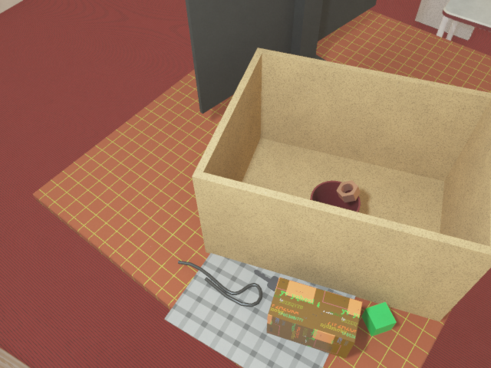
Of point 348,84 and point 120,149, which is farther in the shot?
point 120,149

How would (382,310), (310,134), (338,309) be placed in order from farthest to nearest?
1. (310,134)
2. (382,310)
3. (338,309)

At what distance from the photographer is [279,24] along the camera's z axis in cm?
87.5

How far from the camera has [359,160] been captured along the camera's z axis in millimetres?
907

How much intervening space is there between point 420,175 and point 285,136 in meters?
0.280

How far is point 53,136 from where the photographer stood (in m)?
2.255

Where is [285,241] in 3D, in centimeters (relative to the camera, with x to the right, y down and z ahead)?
(6.0, 8.7, 67.4)

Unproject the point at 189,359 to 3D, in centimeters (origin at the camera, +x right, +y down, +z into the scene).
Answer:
(-20.1, 62.8, 159.6)

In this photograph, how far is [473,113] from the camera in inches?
28.90

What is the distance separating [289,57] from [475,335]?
1386 mm

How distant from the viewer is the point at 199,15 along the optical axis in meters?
0.718

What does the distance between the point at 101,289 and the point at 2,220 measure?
594mm

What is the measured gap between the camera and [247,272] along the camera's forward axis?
30.15 inches

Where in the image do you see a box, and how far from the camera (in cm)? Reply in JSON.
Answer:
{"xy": [314, 317], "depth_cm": 63.6}

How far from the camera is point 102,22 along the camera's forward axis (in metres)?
2.839

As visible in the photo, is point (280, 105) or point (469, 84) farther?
point (469, 84)

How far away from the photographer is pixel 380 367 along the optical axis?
2.207 ft

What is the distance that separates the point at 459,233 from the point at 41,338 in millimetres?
1532
